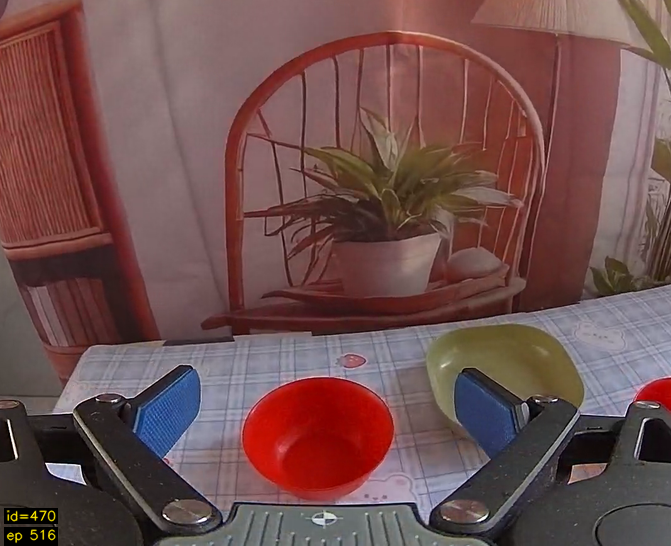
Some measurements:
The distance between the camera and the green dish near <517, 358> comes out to 43.8cm.
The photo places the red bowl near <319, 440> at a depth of 37.5cm.
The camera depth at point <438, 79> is 46.9cm.
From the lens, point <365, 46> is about 44.4cm away.
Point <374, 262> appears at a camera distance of 57.5cm.
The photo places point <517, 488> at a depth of 6.7cm.
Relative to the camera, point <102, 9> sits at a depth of 38.3cm.
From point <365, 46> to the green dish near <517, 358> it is 34.7cm.
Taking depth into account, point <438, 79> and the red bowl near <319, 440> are 37.8cm apart.
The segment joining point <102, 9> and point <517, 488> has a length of 51.0cm.
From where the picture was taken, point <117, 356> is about 49.4cm away.
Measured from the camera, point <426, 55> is 45.4cm away.
